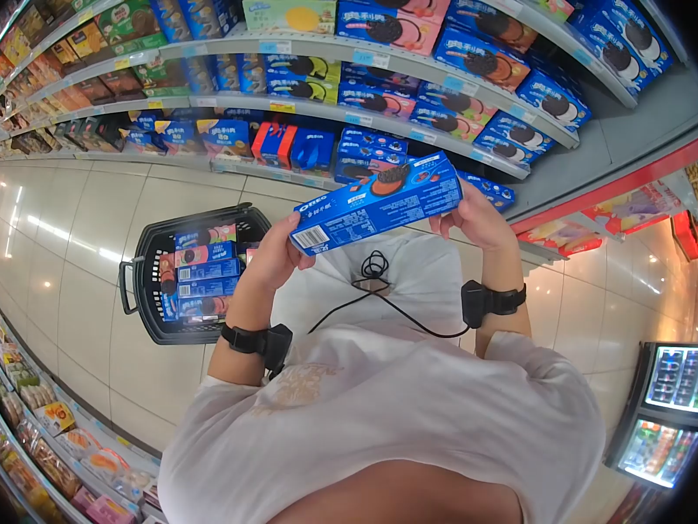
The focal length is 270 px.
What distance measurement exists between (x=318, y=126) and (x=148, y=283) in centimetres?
82.6

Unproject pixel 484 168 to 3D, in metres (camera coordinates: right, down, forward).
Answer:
(0.671, -0.451, 1.140)

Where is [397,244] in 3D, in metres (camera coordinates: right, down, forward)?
(0.140, -0.049, 0.764)

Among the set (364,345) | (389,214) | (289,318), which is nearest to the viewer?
(389,214)

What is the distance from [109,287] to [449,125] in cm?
178.0

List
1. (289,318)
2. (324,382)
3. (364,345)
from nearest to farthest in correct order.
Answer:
(324,382) < (364,345) < (289,318)

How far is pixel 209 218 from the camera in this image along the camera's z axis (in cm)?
72.5

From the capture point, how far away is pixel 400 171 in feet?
0.974

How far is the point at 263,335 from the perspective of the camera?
364 mm

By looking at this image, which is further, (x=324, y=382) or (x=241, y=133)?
(x=241, y=133)

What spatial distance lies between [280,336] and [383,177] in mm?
258

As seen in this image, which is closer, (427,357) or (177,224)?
(427,357)

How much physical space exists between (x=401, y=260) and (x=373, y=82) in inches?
20.26

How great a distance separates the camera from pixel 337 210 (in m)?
0.310

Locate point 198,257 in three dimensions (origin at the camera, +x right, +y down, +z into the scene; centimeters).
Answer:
(-45.5, -1.1, 72.5)

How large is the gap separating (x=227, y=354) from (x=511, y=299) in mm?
422

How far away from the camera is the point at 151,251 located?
0.708 meters

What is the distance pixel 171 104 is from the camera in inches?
28.06

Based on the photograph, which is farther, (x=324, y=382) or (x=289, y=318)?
(x=289, y=318)

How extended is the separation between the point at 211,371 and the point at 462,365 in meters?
0.352

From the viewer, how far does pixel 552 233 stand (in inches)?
37.89

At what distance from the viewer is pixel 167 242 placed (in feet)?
2.603

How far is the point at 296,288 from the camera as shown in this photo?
591 mm
